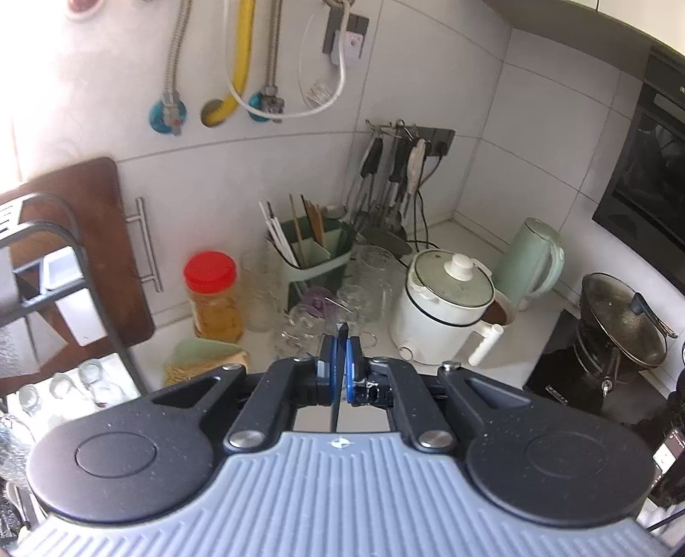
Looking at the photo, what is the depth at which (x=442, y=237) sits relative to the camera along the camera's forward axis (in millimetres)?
1099

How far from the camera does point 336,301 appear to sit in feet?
1.802

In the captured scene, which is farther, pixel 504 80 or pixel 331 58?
pixel 504 80

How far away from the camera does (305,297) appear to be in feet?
1.764

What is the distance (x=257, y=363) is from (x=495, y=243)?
96.4 centimetres

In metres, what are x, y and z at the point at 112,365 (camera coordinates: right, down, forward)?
(-0.429, 0.178, 0.469)

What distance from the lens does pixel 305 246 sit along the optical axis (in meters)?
0.632

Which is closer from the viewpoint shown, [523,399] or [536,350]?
[523,399]

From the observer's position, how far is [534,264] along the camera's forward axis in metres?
0.746

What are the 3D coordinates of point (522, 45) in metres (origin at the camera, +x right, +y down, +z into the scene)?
(0.613, -0.763, 0.753)

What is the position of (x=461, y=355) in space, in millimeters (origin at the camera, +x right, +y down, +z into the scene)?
(270, 191, 669)

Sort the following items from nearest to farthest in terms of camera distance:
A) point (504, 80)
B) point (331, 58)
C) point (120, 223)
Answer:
point (120, 223) < point (331, 58) < point (504, 80)

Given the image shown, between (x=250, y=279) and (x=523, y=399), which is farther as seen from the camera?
(x=250, y=279)

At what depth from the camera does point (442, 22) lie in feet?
1.890

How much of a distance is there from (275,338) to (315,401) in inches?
21.59

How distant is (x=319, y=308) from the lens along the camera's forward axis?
52.9 centimetres

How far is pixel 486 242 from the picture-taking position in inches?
44.81

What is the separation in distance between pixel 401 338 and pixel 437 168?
1.909ft

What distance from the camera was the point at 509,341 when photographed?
2.408 feet

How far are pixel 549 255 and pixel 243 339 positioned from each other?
2.512ft

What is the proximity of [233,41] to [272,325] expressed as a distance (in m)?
0.522

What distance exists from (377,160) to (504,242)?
0.707 metres

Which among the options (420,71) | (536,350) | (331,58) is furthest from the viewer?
(536,350)
